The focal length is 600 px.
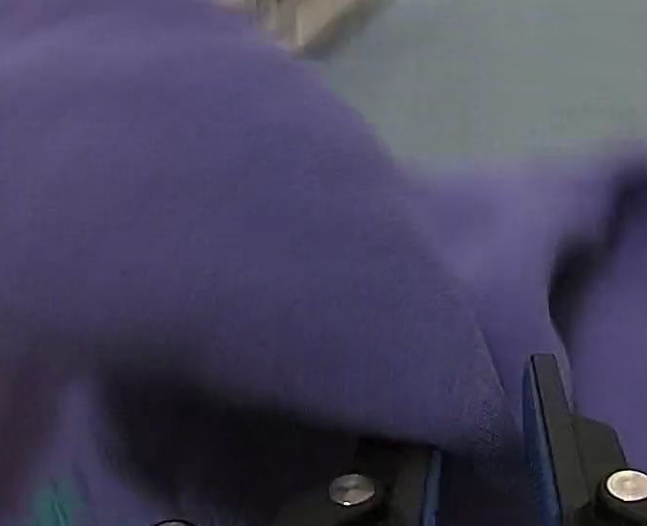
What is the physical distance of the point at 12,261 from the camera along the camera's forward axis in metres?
0.094

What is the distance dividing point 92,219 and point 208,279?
0.074ft

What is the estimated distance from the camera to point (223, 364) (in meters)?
0.097

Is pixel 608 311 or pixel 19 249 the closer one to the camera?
pixel 19 249

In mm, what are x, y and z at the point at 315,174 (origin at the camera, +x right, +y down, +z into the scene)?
(-2, -15, 101)

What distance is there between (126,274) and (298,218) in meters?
0.030

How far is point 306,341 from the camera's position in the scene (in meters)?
0.096

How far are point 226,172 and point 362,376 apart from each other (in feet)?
0.133

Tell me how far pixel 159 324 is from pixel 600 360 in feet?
0.576

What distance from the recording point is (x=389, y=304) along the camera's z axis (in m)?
0.098

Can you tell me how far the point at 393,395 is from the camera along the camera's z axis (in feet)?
0.315

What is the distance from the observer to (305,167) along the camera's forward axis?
101 mm

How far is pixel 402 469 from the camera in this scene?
9.1 cm

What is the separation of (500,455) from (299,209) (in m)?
0.056

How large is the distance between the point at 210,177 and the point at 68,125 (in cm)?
3.0

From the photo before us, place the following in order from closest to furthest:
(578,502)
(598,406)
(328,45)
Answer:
1. (578,502)
2. (598,406)
3. (328,45)

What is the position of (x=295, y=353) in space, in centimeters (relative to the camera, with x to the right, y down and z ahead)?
(-0.5, 1.5, 9.6)

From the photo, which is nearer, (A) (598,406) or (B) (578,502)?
(B) (578,502)

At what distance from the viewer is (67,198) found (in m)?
0.096

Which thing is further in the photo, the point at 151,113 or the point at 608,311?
the point at 608,311

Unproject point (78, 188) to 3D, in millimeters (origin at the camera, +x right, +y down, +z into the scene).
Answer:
(-43, -12, 96)

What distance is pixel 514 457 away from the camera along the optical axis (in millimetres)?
101

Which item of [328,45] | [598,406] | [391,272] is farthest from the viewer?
[328,45]
